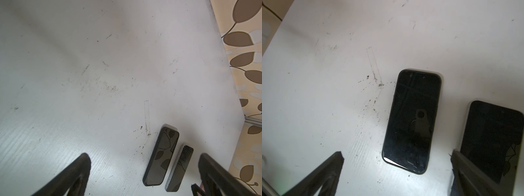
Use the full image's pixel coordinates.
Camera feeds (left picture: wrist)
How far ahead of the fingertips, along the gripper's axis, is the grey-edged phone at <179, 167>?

16.7 centimetres

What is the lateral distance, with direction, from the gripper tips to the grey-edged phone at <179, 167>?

Right by 11.5 centimetres

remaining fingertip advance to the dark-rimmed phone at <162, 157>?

14.5 centimetres

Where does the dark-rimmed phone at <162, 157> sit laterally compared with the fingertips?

Right by 5.0 centimetres

